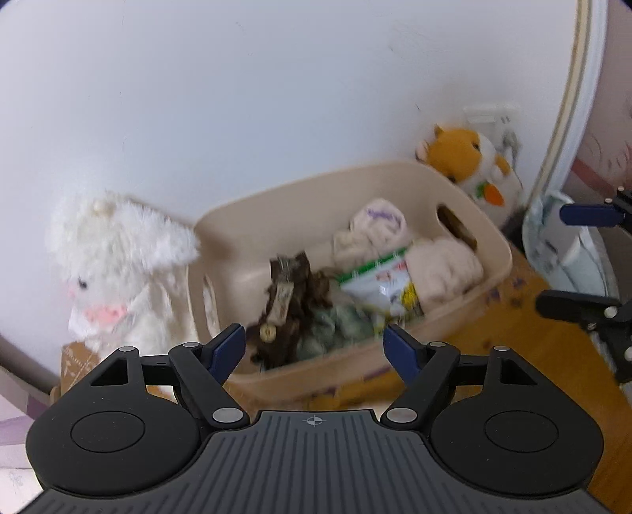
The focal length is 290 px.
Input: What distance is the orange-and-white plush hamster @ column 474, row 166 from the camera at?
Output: Estimated at 32.1 centimeters.
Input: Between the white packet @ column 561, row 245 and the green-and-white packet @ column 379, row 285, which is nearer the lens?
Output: The green-and-white packet, by the look of it.
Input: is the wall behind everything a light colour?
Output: yes, it's whitish
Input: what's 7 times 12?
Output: 84
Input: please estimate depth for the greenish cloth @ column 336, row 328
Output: That's 30.8 centimeters.
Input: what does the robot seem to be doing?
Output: probably picking up or sorting items at a bin
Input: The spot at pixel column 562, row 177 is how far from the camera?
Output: Approximately 55.0 centimeters.
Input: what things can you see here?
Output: a beige bin holding rolled cloths, a packet and a dark brown bundle, with a fluffy white plush and an orange-and-white plush beside it, plus black and blue gripper parts.
